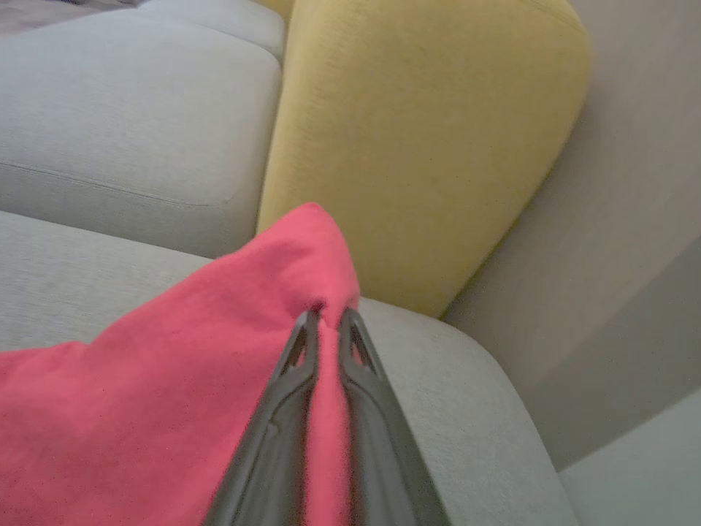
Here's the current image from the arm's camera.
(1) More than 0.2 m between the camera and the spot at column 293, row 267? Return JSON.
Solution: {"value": false}
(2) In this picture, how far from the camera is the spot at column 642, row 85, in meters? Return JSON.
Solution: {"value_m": 0.383}
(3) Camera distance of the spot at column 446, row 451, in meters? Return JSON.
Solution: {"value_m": 0.264}
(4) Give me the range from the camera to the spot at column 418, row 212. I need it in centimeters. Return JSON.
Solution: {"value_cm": 42.7}
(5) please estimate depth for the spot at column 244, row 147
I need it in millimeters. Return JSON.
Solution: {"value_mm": 647}
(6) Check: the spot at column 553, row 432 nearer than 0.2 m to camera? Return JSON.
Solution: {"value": false}
